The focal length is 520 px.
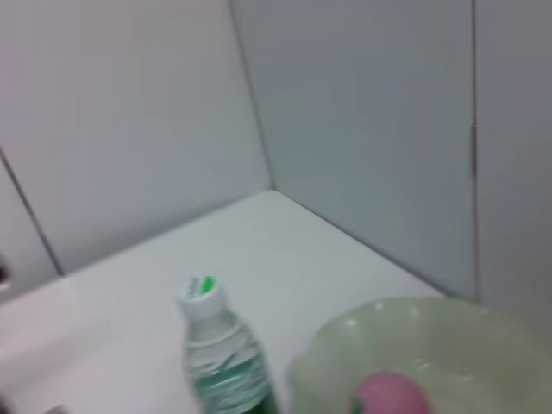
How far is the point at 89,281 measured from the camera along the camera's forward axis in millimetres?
720

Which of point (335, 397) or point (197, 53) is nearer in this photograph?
point (335, 397)

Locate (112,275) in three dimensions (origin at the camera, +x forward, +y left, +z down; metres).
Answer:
(0.722, 0.233, 0.093)

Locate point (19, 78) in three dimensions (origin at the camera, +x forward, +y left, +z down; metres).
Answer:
(0.663, 0.330, -0.164)

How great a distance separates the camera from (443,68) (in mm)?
445

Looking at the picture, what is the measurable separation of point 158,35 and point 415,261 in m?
0.446

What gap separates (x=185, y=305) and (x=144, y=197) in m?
0.475

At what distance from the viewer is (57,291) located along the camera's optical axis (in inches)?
28.07

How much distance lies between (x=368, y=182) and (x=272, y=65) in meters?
0.213

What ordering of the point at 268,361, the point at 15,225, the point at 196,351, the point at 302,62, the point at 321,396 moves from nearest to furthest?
the point at 196,351 → the point at 321,396 → the point at 268,361 → the point at 302,62 → the point at 15,225

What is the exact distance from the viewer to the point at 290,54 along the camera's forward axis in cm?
64.5

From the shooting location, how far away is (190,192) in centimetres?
81.9

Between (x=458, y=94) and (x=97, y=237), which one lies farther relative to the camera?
(x=97, y=237)

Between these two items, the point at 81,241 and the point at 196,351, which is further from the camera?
the point at 81,241

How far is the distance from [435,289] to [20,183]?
0.558 meters

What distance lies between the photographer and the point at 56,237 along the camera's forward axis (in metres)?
0.767

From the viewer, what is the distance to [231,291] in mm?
641

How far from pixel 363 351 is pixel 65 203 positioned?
1.608 ft

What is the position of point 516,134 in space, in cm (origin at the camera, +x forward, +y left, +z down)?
(41.0, -18.2, -5.8)

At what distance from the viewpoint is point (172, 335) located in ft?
1.942

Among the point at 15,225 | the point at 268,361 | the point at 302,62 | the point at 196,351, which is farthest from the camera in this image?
the point at 15,225

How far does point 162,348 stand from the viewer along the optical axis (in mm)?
578

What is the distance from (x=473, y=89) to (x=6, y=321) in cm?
61.6
